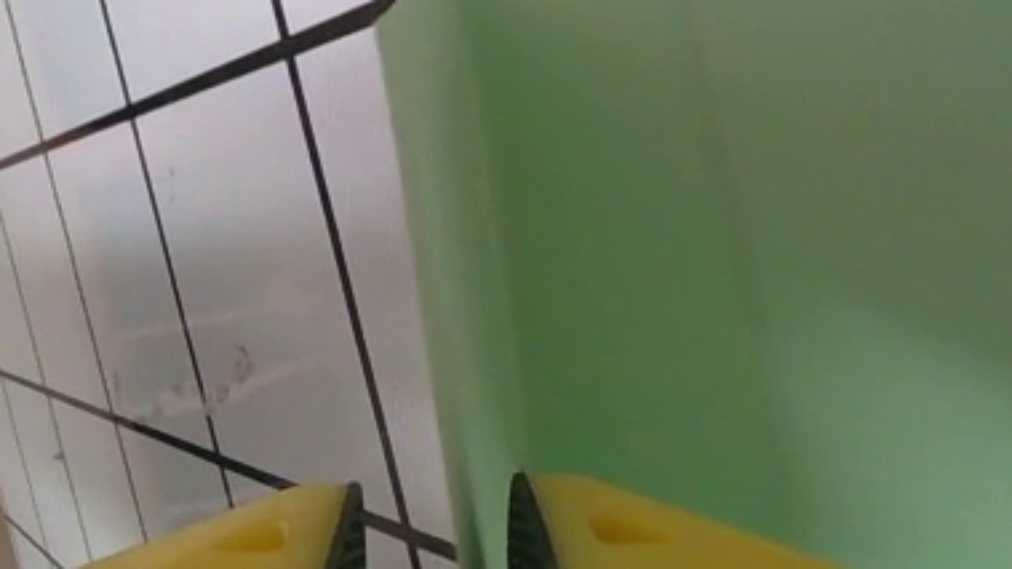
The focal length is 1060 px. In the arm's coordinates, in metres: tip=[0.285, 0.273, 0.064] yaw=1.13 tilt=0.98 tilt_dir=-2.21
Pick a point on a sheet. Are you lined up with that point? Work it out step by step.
Sheet: pixel (842, 292)
Where the gripper would land, going straight down: (782, 372)
Offset right in the image ~ 0.007 m
Offset up in the image ~ 0.012 m
Image right, in the arm's axes = (cos(yaw), sin(yaw)) = (cos(1.13), sin(1.13)) = (0.427, 0.904)
Image up, in the arm's axes = (-sin(yaw), cos(yaw)) = (-0.904, 0.427)
Move = offset right * image right + offset up * image up = 0.007 * (0.427, 0.904) + 0.012 * (-0.904, 0.427) = (-0.008, 0.011) m
Target = tip + move = (0.285, 0.273) + (-0.008, 0.011) = (0.277, 0.284) m
Distance to move = sqrt((-0.008)**2 + 0.011**2) = 0.014 m
Lined up (within 0.02 m)? 0.014 < 0.02, so yes
